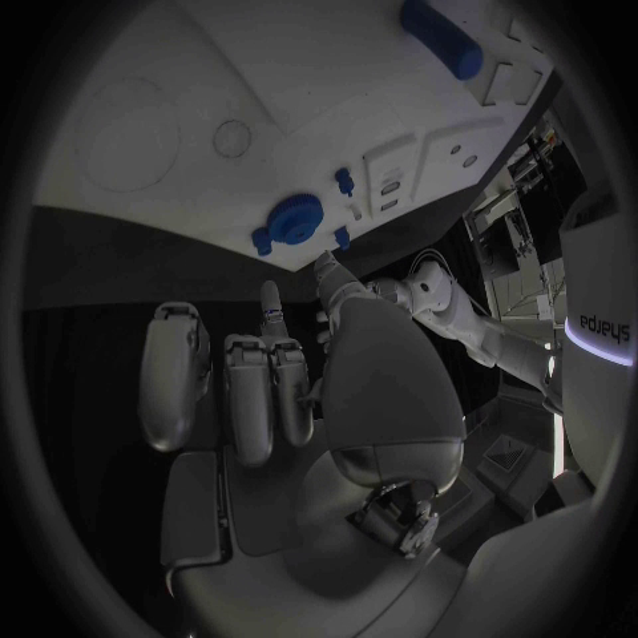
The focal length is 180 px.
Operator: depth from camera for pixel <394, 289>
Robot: Around 314 mm.
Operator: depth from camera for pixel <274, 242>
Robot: Around 217 mm.
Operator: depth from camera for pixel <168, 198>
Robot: Around 90 mm.
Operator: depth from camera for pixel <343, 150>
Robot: Around 120 mm.
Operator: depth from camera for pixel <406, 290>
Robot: Around 321 mm.
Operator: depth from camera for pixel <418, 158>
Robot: Around 140 mm.
